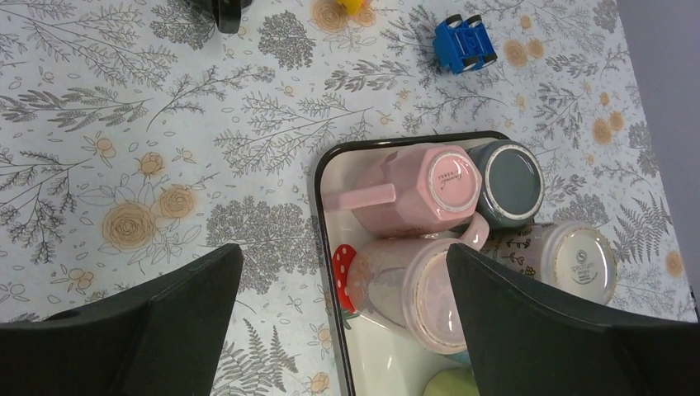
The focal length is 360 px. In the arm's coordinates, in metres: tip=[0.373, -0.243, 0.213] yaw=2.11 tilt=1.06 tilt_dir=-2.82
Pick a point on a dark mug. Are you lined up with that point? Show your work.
Dark mug: at (506, 162)
Spot straight below the gripper: (271, 250)
Gap right in the image ≈ 0.198 m
Gap up in the image ≈ 0.081 m
Image right, in the arm's axes = (cos(yaw), sin(yaw)) = (cos(2.11), sin(2.11)) = (-0.513, 0.858)
Image up, in the arm's axes = (-sin(yaw), cos(yaw)) = (-0.858, -0.513)
Move = gap right · image right + gap up · image up = 0.198 · (-0.513, 0.858) + 0.081 · (-0.858, -0.513) = (-0.171, 0.128) m
Goal = tip + move = (0.373, -0.243) + (-0.171, 0.128) = (0.202, -0.115) m
Length of the move = √((-0.171)² + 0.128²) = 0.214 m
Lined up (within 0.02 m)? 0.214 ≥ 0.02, so no
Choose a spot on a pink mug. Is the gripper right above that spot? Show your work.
Pink mug: at (412, 198)
Spot straight below the gripper: (271, 250)
Gap right in the image ≈ 0.089 m
Gap up in the image ≈ 0.039 m
Image right, in the arm's axes = (cos(yaw), sin(yaw)) = (cos(2.11), sin(2.11)) = (-0.513, 0.858)
Image up, in the arm's axes = (-sin(yaw), cos(yaw)) = (-0.858, -0.513)
Move = gap right · image right + gap up · image up = 0.089 · (-0.513, 0.858) + 0.039 · (-0.858, -0.513) = (-0.079, 0.056) m
Goal = tip + move = (0.373, -0.243) + (-0.079, 0.056) = (0.294, -0.187) m
Length of the move = √((-0.079)² + 0.056²) = 0.097 m
Lined up (within 0.02 m)? 0.097 ≥ 0.02, so no
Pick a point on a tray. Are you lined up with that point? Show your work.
Tray: at (387, 366)
Spot straight below the gripper: (271, 250)
Gap right in the image ≈ 0.120 m
Gap up in the image ≈ -0.116 m
Image right, in the arm's axes = (cos(yaw), sin(yaw)) = (cos(2.11), sin(2.11)) = (-0.513, 0.858)
Image up, in the arm's axes = (-sin(yaw), cos(yaw)) = (-0.858, -0.513)
Move = gap right · image right + gap up · image up = 0.120 · (-0.513, 0.858) + (-0.116) · (-0.858, -0.513) = (0.038, 0.162) m
Goal = tip + move = (0.373, -0.243) + (0.038, 0.162) = (0.411, -0.081) m
Length of the move = √(0.038² + 0.162²) = 0.166 m
Lined up (within 0.02 m)? 0.166 ≥ 0.02, so no
